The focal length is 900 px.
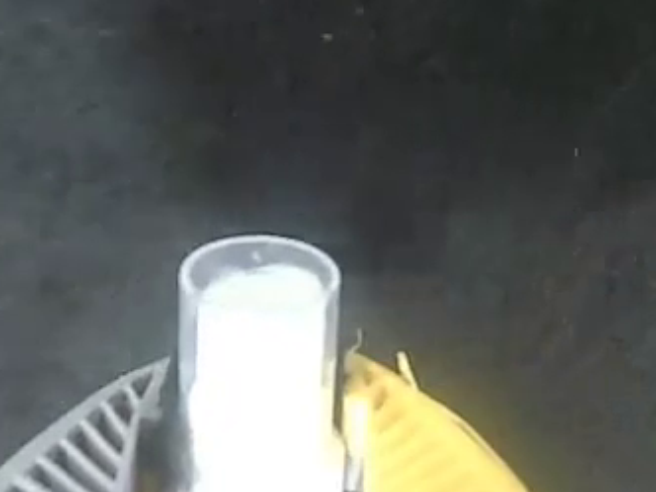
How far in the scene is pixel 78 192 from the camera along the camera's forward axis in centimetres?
14.3

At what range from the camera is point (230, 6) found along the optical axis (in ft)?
0.43

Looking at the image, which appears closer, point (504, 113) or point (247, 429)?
point (247, 429)

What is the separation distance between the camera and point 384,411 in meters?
0.12

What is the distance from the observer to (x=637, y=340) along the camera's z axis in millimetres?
163

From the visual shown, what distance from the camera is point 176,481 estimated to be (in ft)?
0.40

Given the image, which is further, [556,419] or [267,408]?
[556,419]

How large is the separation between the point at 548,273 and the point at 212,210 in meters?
0.06

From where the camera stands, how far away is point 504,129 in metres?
0.14

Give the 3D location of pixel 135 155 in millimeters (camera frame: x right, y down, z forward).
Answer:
(-31, -14, 141)

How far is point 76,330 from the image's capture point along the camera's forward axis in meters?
0.15

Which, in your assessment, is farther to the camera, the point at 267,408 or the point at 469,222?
the point at 469,222

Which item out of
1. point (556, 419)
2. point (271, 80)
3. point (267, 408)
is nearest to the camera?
point (267, 408)

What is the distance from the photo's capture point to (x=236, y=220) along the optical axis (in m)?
0.15

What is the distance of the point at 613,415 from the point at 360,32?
87 millimetres

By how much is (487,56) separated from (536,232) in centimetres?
3.2

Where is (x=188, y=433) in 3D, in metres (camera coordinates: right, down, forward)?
(-0.019, 0.025, 0.118)

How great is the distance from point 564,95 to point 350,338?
5.4cm

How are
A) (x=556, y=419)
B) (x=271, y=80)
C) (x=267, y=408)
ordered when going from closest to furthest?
(x=267, y=408) → (x=271, y=80) → (x=556, y=419)

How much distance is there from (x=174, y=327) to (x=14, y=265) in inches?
1.13

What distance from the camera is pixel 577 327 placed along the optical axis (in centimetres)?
16.1

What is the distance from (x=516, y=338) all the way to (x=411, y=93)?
0.05 m

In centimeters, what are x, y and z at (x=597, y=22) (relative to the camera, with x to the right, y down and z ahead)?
(4.0, -3.4, 13.8)
